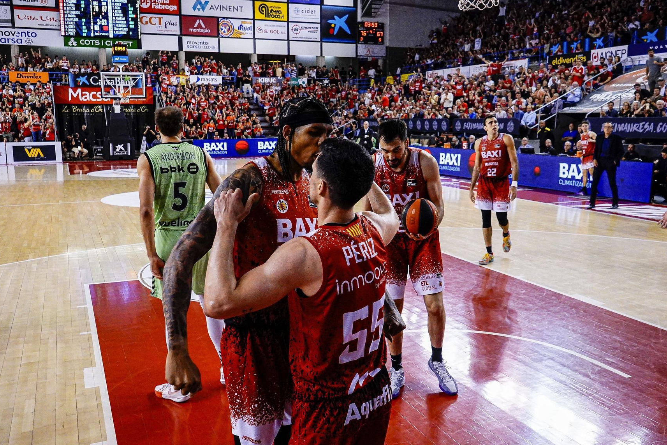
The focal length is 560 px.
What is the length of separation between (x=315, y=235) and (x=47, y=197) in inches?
555

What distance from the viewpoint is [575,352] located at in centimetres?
495

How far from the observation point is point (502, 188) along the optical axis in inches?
316

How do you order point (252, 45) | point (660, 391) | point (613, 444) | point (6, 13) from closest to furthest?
point (613, 444)
point (660, 391)
point (6, 13)
point (252, 45)

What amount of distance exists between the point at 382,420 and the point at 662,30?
2215cm

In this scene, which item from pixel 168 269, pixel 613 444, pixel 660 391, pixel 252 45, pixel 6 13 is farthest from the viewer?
pixel 252 45

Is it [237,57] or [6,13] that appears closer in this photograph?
[6,13]

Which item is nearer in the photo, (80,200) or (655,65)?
(80,200)

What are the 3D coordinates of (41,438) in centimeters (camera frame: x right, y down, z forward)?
(-188, 139, 360)

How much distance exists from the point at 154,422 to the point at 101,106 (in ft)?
85.2

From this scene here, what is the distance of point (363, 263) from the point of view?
81.3 inches

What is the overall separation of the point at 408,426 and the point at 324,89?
97.7 ft

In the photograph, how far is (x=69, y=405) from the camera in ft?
13.3

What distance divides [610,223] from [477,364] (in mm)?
7163

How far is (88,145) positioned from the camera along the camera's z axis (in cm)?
2665

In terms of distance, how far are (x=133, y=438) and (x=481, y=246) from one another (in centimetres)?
658

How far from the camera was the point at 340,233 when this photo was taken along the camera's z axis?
6.72 ft

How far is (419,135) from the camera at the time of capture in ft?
75.7

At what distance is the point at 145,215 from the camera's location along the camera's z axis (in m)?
4.02

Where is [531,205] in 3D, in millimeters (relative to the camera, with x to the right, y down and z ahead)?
(4489, -394, 12785)

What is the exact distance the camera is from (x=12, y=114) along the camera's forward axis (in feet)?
78.7

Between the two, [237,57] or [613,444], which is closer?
[613,444]

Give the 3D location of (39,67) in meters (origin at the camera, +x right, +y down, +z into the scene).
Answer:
(-14.30, -7.52, 27.10)
